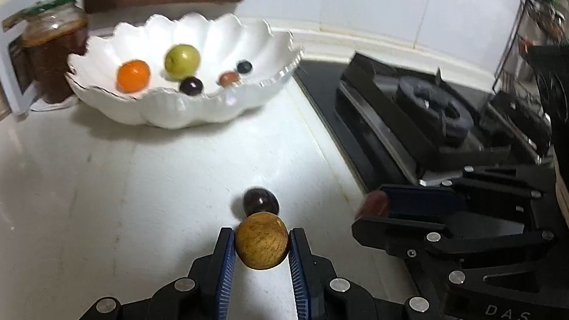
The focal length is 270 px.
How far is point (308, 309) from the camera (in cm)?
7.2
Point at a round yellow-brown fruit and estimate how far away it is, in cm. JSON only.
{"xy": [260, 235], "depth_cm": 10.9}
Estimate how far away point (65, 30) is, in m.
0.231
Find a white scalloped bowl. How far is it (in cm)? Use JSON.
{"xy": [225, 41], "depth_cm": 38.6}
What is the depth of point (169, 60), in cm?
30.0
